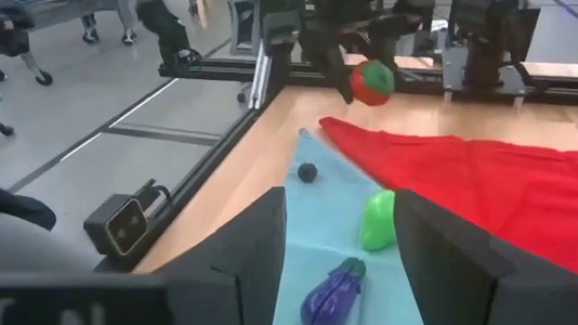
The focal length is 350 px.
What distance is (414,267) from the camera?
0.092 m

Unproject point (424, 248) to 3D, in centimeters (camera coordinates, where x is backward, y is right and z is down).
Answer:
(-8.5, 3.3, 2.1)

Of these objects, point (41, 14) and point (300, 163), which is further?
point (41, 14)

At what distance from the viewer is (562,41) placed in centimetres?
300.5

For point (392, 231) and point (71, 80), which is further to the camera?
point (71, 80)

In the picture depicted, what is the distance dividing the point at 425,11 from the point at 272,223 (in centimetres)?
35.6

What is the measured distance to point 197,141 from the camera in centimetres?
224.7

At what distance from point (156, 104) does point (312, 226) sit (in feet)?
8.875

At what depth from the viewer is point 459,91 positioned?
0.565 metres

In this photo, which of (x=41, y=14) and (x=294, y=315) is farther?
(x=41, y=14)

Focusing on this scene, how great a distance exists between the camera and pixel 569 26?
10.902 feet

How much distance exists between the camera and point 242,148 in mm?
518

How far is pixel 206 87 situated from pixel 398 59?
2480mm

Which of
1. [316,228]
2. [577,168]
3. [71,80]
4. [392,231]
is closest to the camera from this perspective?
[392,231]

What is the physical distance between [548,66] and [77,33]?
18.689 ft

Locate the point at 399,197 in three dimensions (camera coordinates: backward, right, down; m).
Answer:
(-0.102, 0.033, 0.010)

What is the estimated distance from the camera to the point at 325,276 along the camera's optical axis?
1.045 ft

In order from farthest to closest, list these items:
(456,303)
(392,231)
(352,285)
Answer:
(392,231) > (352,285) > (456,303)

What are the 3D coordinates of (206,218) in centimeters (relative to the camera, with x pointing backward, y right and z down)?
(-40.2, -9.3, 6.3)

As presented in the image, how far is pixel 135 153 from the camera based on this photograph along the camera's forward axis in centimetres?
218.8

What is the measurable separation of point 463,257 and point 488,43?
22.86 inches

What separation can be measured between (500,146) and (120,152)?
220.8cm

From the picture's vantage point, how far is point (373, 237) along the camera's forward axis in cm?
32.9
